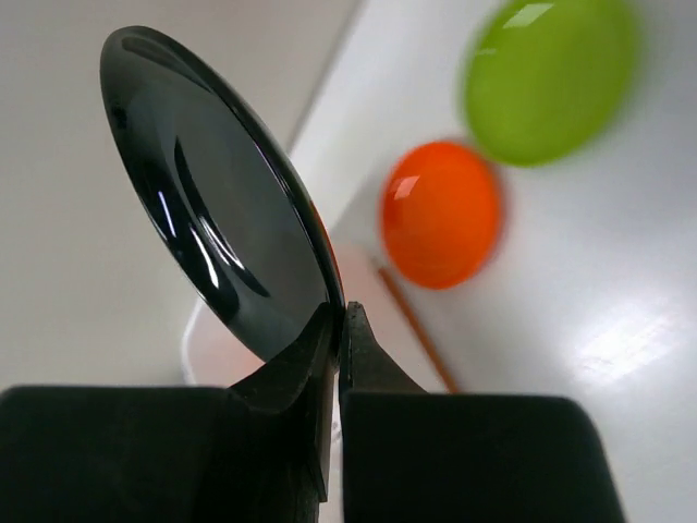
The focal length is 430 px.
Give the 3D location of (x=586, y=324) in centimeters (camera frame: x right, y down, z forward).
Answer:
(18.8, 5.4, 34.9)

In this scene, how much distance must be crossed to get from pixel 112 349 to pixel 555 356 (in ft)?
2.592

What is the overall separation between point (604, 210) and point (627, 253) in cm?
3.7

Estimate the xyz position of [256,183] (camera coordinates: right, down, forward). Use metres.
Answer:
(-0.040, -0.029, 0.167)

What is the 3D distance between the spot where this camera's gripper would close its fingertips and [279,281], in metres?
0.053

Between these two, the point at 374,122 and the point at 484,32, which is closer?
the point at 484,32

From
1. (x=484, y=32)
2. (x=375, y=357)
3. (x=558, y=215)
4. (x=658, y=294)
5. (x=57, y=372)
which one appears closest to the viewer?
(x=375, y=357)

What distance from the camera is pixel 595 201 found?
0.340 metres

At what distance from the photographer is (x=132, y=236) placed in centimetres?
62.9

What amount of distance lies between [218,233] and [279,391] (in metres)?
0.146

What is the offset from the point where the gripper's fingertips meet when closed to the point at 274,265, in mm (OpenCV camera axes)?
(-31, -16, 41)

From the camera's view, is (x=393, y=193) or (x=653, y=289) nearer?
(x=653, y=289)

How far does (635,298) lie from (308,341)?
312 millimetres

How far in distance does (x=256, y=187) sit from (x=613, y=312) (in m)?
0.301

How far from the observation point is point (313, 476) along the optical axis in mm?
68

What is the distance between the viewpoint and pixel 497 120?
391 millimetres

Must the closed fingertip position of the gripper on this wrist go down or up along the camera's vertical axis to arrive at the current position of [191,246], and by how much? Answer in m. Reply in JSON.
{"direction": "up", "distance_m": 0.025}

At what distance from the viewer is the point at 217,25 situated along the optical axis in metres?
0.461

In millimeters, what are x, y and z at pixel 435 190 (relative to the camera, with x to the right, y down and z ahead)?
(82, -72, 453)

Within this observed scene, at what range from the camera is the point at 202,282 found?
8.86 inches

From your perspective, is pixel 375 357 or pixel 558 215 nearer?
pixel 375 357

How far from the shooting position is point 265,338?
0.700ft

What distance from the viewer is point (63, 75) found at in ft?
1.389

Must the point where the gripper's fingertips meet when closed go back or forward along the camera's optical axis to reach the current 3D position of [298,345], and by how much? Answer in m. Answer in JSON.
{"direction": "back", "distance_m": 0.047}

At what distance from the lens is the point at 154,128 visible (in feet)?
0.598

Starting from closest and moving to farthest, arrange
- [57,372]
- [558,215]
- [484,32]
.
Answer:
[558,215]
[484,32]
[57,372]

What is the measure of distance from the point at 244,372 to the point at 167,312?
302 millimetres
